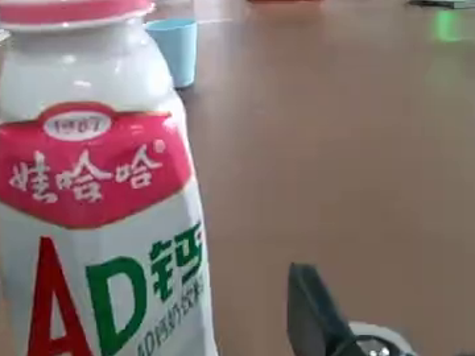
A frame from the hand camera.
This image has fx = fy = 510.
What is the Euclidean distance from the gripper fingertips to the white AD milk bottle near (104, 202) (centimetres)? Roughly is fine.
5
